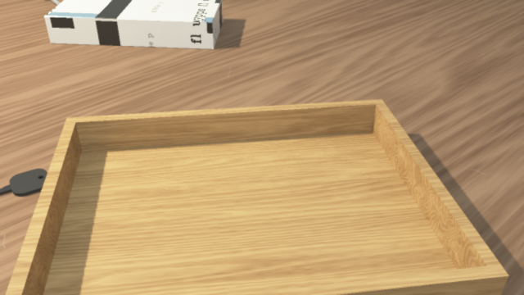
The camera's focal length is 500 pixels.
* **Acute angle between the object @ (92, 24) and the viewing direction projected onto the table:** 87 degrees
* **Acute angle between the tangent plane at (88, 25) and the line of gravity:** 0 degrees
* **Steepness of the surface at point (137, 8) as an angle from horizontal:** 0 degrees
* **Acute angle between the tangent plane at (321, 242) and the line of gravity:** 90 degrees
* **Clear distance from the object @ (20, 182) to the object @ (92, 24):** 244 mm
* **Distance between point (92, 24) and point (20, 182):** 265 mm
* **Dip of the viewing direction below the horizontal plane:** 34 degrees
